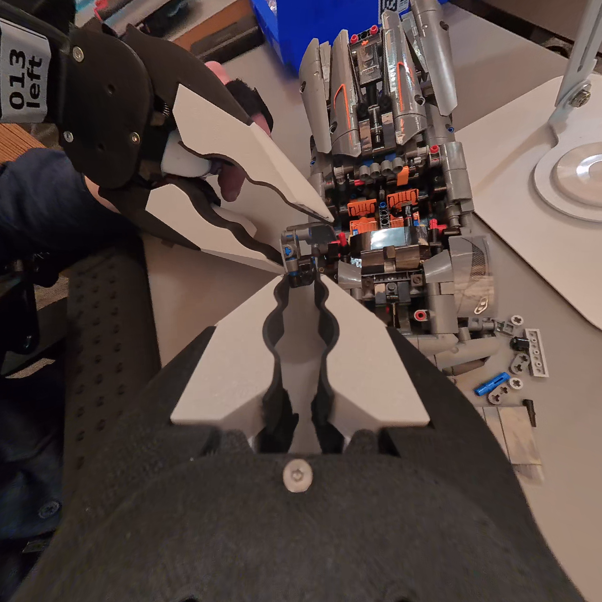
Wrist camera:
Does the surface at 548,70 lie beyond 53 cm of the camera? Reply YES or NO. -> NO
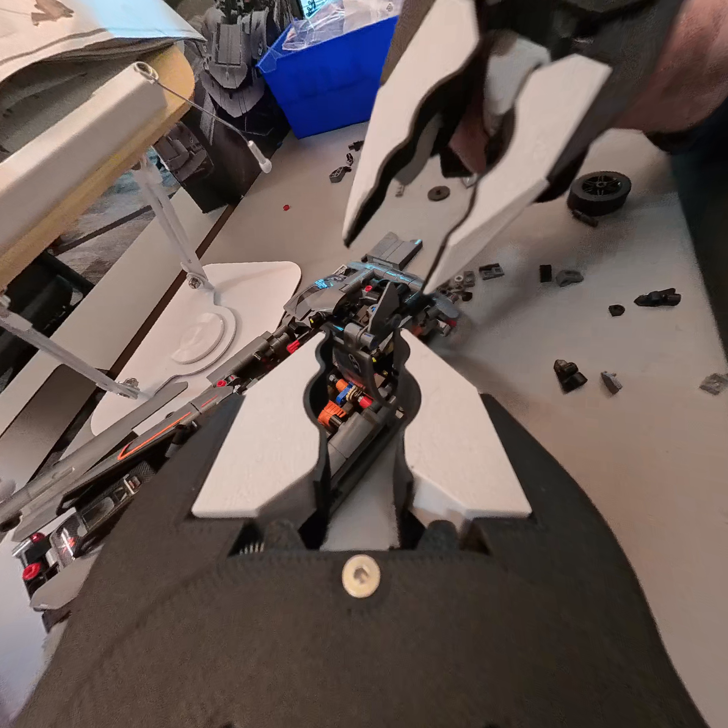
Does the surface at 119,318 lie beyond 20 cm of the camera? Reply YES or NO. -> YES
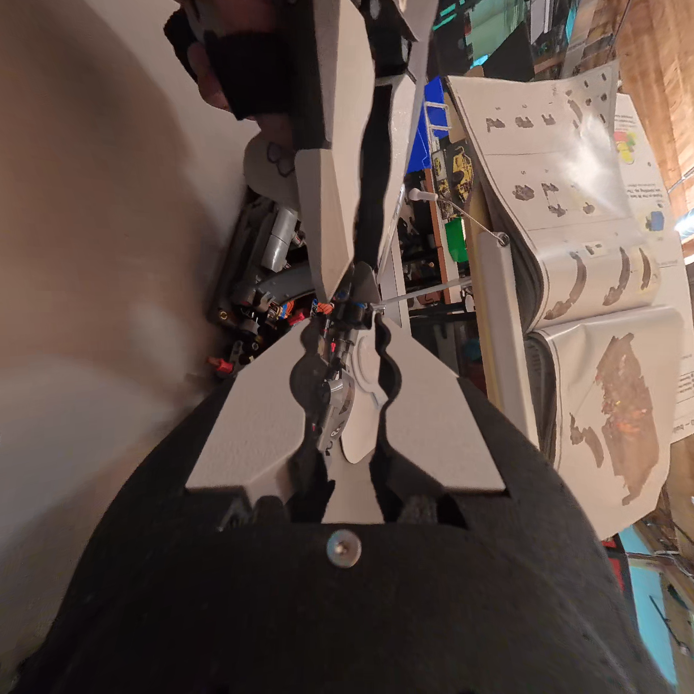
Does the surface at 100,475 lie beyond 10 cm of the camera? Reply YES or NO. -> YES
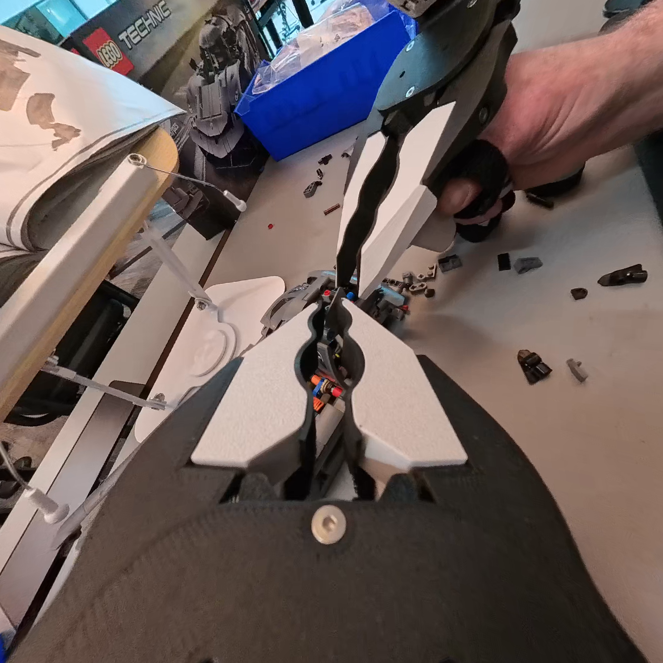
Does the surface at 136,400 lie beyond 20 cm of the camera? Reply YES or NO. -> YES
